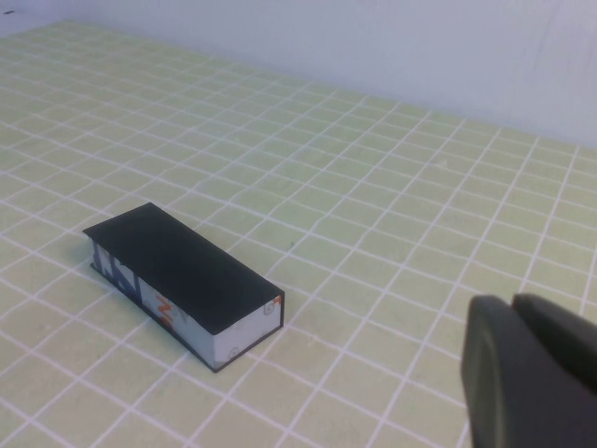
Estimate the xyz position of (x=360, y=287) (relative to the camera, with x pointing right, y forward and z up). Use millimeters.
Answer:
(56, 496, -46)

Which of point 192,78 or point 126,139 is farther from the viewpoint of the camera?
point 192,78

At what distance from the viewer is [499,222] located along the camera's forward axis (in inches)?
23.28

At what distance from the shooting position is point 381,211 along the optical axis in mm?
607

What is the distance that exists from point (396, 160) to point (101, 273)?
1.259ft

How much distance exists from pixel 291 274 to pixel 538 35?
454mm

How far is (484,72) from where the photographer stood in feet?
2.48

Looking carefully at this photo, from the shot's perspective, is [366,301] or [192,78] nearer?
[366,301]

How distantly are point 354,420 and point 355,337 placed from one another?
7.8 cm

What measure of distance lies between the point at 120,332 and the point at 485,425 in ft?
1.26

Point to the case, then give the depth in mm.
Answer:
(173, 266), 450 mm

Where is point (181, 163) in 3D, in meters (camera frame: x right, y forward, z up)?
(-0.140, 0.691, 0.088)

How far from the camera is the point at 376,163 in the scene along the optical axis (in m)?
0.70

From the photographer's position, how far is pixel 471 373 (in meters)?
0.12

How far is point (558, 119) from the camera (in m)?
0.73

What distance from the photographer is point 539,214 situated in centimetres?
60.8

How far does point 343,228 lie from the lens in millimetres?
578

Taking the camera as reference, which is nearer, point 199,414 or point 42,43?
point 199,414
